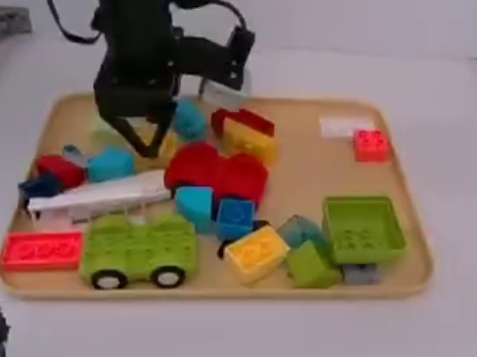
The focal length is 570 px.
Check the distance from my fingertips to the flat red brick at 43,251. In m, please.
about 0.449 meters

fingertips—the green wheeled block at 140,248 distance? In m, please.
about 0.412 meters

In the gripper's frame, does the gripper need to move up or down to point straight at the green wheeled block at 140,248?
down

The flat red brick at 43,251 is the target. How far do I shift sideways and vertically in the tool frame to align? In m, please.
0.202 meters to the left / 0.243 meters down

